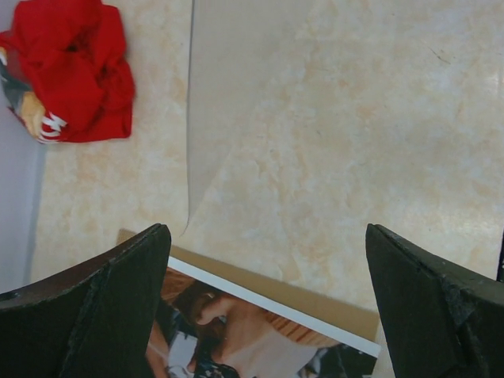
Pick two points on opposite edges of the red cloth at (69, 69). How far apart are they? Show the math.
Actual size ~ 17.9 cm
Opposite edges: (13, 76), (127, 63)
Size in pixels = sqrt((127 - 13)**2 + (76 - 63)**2) = 115 px
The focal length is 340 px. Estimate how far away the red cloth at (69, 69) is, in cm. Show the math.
Depth = focal length * actual size / size in pixels = 340 * 17.9 / 115 = 52.9 cm
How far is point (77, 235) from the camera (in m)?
0.572
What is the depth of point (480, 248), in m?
0.400
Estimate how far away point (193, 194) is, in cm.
51.0
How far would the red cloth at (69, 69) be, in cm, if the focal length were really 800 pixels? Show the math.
Depth = focal length * actual size / size in pixels = 800 * 17.9 / 115 = 124.5 cm
